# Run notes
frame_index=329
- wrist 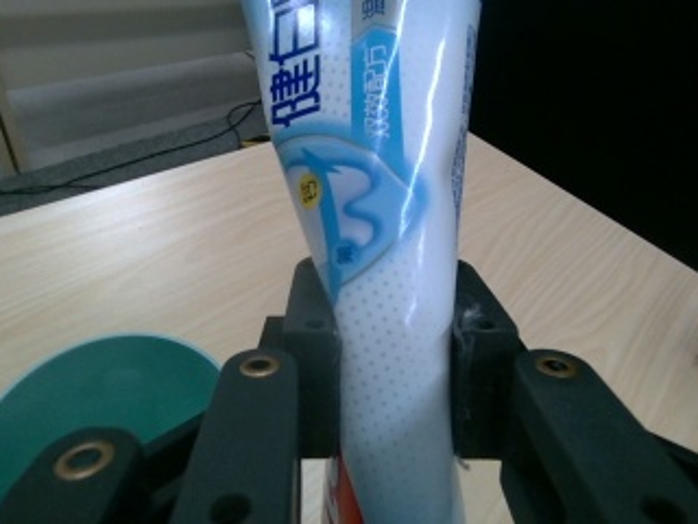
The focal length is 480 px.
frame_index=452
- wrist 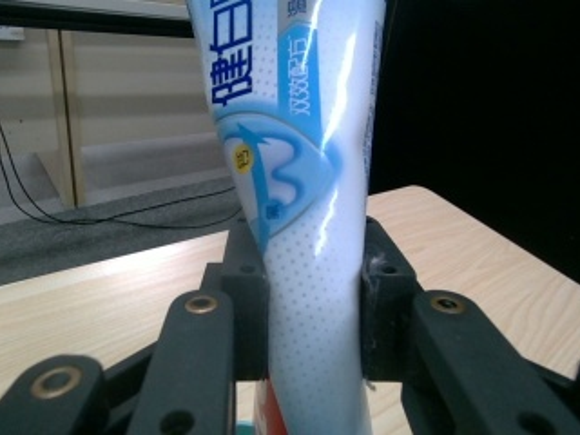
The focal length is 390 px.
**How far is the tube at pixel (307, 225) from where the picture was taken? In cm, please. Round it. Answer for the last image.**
8

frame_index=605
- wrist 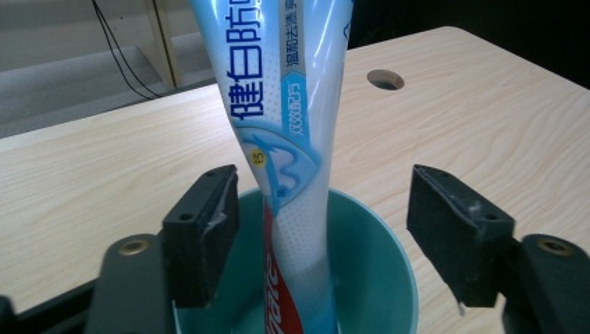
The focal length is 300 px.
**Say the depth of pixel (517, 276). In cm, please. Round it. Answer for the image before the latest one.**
49

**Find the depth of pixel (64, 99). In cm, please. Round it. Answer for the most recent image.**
133

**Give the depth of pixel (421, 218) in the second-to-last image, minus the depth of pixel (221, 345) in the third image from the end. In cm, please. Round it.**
24

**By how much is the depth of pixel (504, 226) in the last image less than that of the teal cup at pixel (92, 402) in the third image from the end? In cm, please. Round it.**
12

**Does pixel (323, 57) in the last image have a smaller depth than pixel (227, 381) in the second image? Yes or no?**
No

